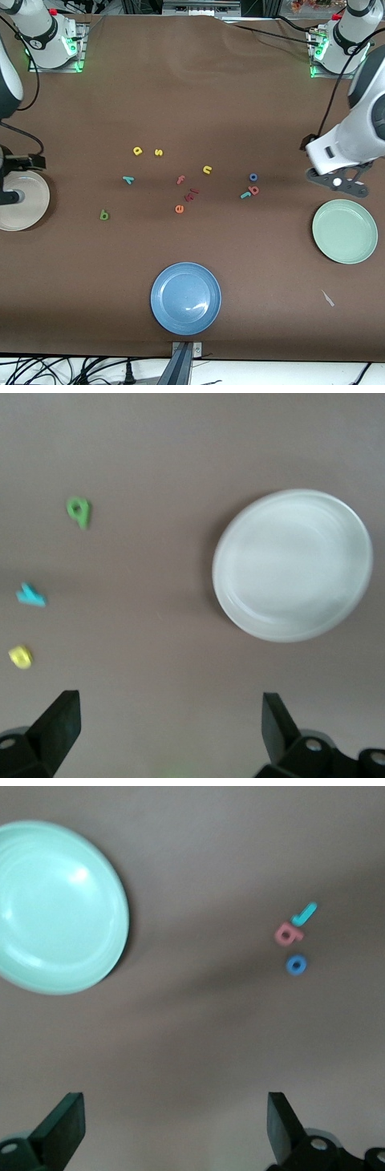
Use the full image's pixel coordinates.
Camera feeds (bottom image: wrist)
how much left or right till im lined up with the green plate at (44, 906)
7.0 inches left
How far forward of the tool tip is the green plate at (44, 906), along the tool axis?
9.0 inches
